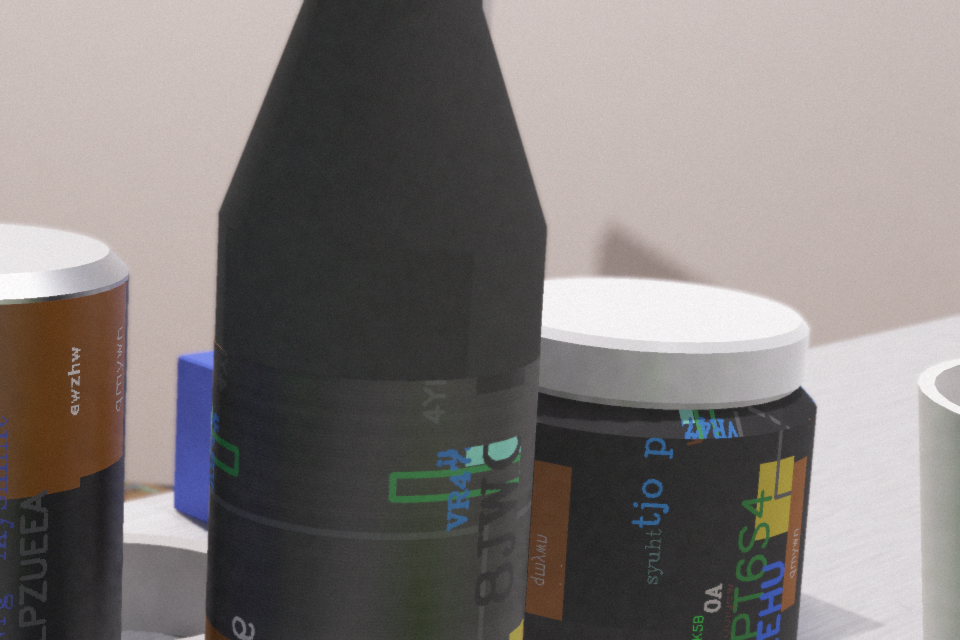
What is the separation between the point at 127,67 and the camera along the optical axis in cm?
339.7

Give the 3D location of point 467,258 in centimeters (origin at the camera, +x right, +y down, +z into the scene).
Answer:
(-0.2, -1.1, 38.1)

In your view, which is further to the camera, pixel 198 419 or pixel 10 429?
pixel 198 419

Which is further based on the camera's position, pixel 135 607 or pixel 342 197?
pixel 135 607

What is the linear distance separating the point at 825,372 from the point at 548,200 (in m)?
2.46

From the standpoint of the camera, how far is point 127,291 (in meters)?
0.45

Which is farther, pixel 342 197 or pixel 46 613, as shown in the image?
pixel 46 613

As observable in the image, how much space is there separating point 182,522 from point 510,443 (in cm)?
30.1

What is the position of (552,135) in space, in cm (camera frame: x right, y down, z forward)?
(10.9, -27.9, 335.9)

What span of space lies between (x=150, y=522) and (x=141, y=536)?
93 millimetres

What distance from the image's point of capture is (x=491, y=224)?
15.12 inches

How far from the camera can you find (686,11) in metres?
3.31

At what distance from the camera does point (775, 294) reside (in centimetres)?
337.7

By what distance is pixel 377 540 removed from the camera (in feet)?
1.27

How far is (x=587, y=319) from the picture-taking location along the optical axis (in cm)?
49.4

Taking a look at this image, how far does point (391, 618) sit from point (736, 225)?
300.5 centimetres

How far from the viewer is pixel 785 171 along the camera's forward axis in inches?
131.44

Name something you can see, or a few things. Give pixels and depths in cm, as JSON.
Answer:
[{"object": "jar", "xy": [668, 464], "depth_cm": 47.6}]
